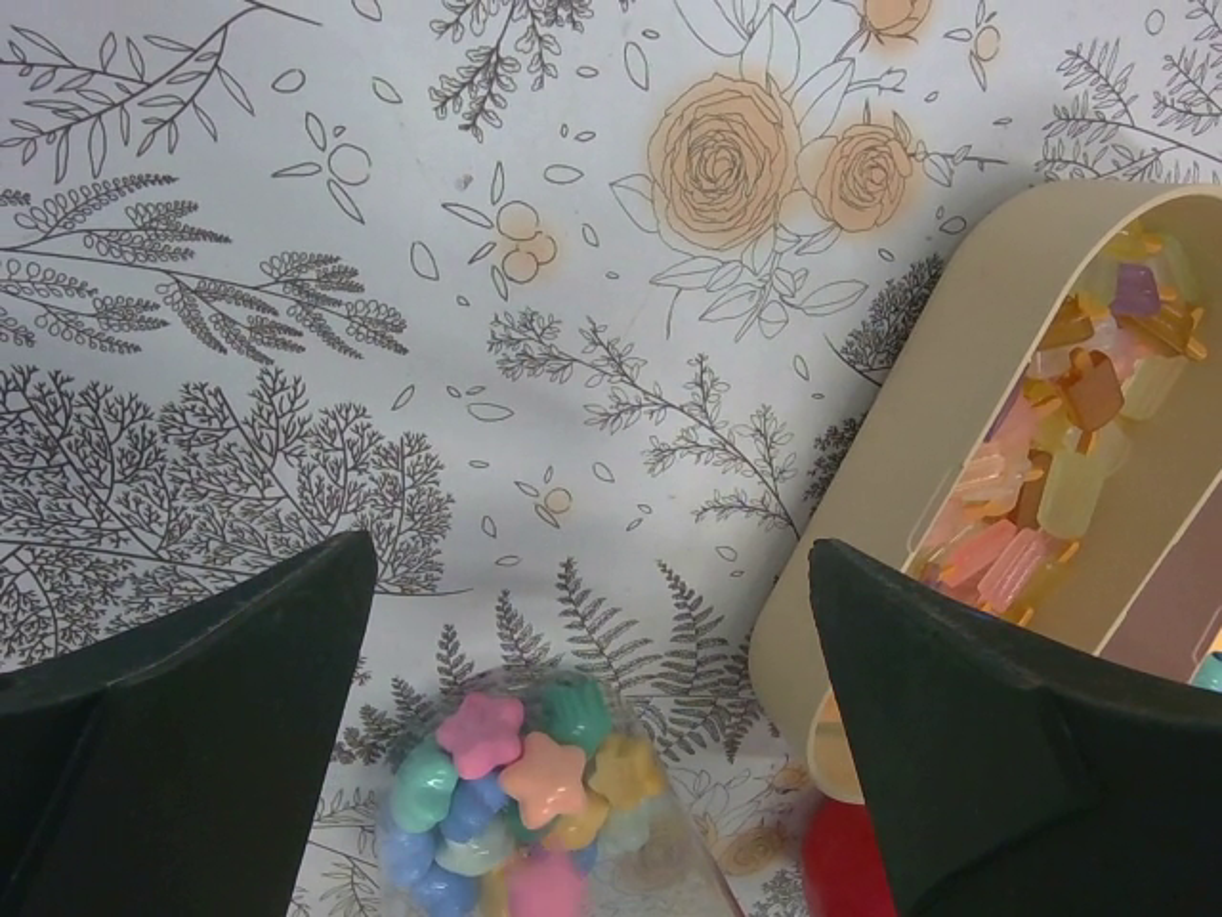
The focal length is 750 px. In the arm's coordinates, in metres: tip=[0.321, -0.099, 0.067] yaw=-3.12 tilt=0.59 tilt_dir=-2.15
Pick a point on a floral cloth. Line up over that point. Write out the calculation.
Floral cloth: at (537, 291)
Going straight down, the gripper lands at: (523, 465)
Offset right in the image ≈ 0.005 m
Offset up in the image ≈ 0.044 m
Image right, in the arm's axes = (cos(yaw), sin(yaw)) = (cos(-3.12), sin(-3.12)) = (-1.000, -0.022)
Image up, in the arm's axes = (-sin(yaw), cos(yaw)) = (0.022, -1.000)
Move = offset right · image right + offset up · image up = 0.005 · (-1.000, -0.022) + 0.044 · (0.022, -1.000) = (-0.004, -0.044) m
Target = tip + move = (0.321, -0.099) + (-0.004, -0.044) = (0.317, -0.143) m
Distance to move = √((-0.004)² + (-0.044)²) = 0.044 m
Lined up to begin with (within 0.02 m)? 0.044 ≥ 0.02, so no
